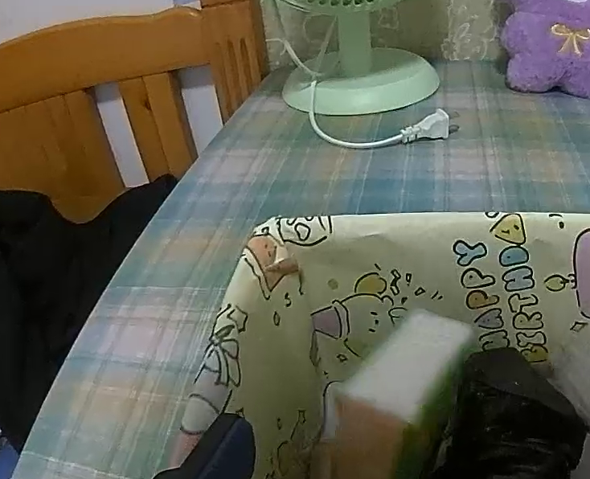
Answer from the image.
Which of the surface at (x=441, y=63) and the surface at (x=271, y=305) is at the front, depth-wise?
That would be the surface at (x=271, y=305).

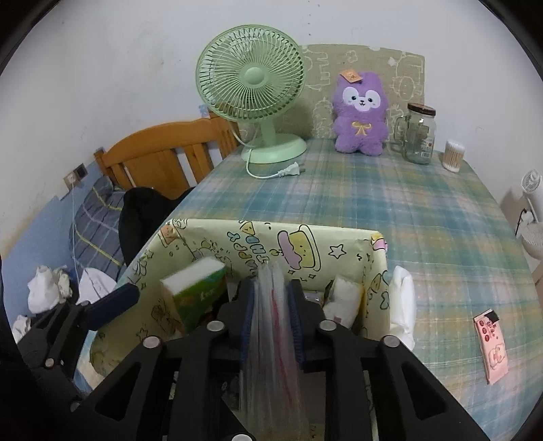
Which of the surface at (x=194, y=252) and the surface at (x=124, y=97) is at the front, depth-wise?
That would be the surface at (x=194, y=252).

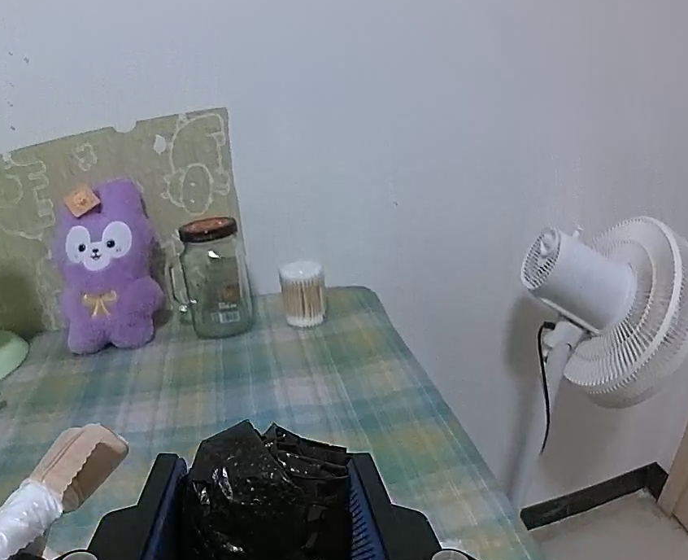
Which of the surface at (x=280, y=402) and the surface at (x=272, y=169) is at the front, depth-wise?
That would be the surface at (x=280, y=402).

